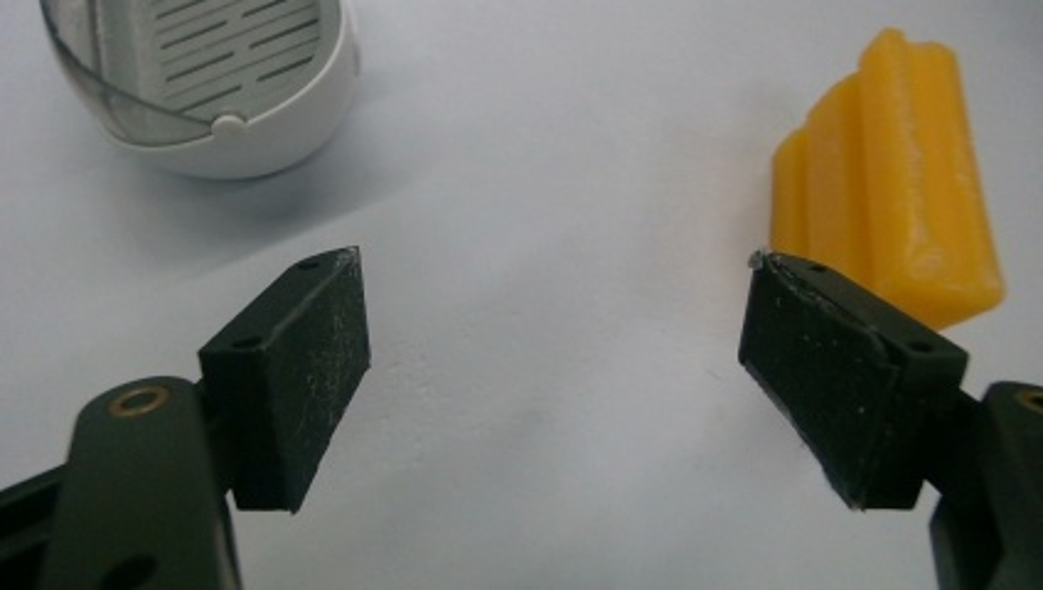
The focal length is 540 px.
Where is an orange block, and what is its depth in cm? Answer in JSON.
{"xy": [879, 207], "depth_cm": 16.3}
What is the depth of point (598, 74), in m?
0.257
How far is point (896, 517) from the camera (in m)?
0.184
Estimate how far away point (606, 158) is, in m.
0.234
